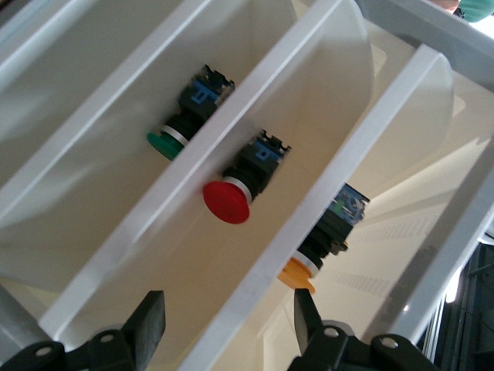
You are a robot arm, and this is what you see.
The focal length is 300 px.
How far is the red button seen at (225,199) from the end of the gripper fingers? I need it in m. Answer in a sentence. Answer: The gap from the gripper tips to the red button seen at (225,199) is around 0.072m.
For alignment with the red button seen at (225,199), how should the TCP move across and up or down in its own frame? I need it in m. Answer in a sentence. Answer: In the end effector's frame, pointing the fingers straight at the red button seen at (225,199) calls for a shift of 0.006m to the left and 0.051m up.
